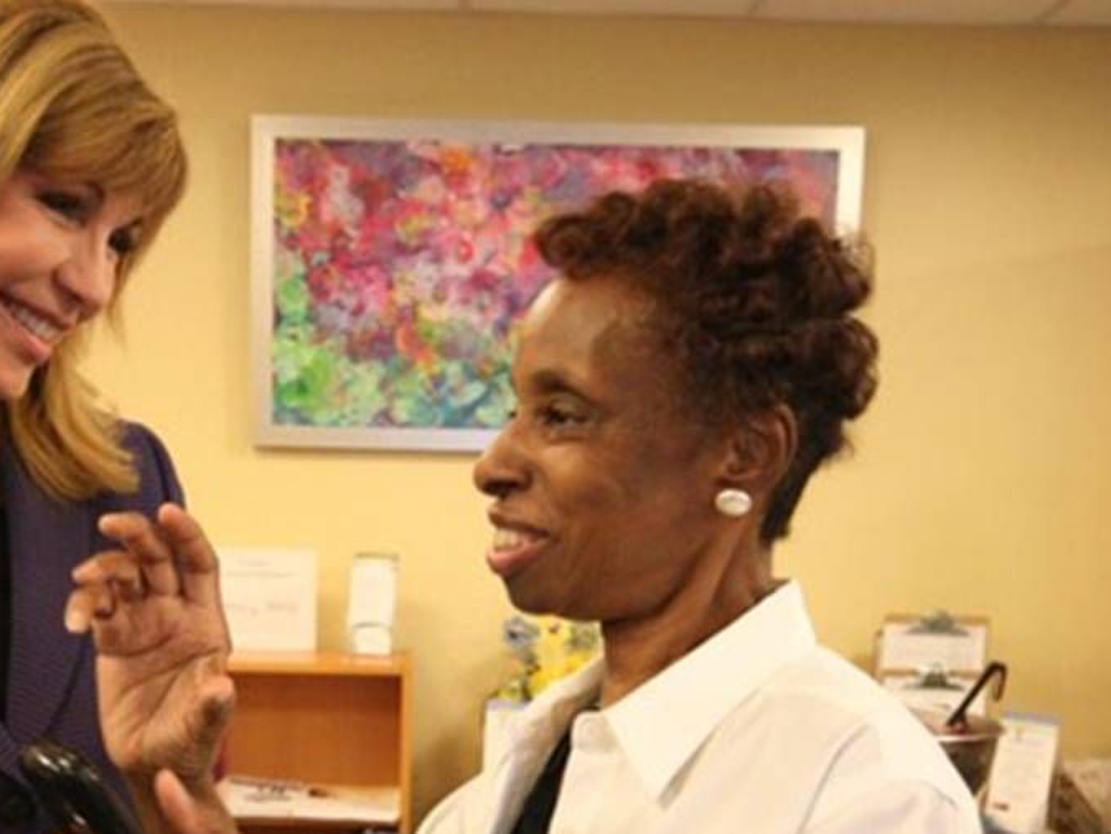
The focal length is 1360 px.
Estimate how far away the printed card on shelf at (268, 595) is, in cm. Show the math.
Endpoints: (268, 548), (268, 655)
True size ≈ 26.5 cm
Apparent size = 655 - 548 = 107 px
Distance from the camera = focal length · true size / apparent size = 1360 · 26.5 / 107 = 336.8 cm
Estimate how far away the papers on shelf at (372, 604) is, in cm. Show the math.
Endpoints: (375, 553), (369, 656)
True size ≈ 25.1 cm
Apparent size = √((375 - 369)² + (656 - 553)²) = 103 px
Distance from the camera = focal length · true size / apparent size = 1360 · 25.1 / 103 = 331.4 cm
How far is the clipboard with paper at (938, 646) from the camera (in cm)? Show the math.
Endpoints: (873, 645), (988, 648)
True size ≈ 29.1 cm
Apparent size = √((988 - 873)² + (648 - 645)²) = 115 px
Distance from the camera = focal length · true size / apparent size = 1360 · 29.1 / 115 = 344.1 cm
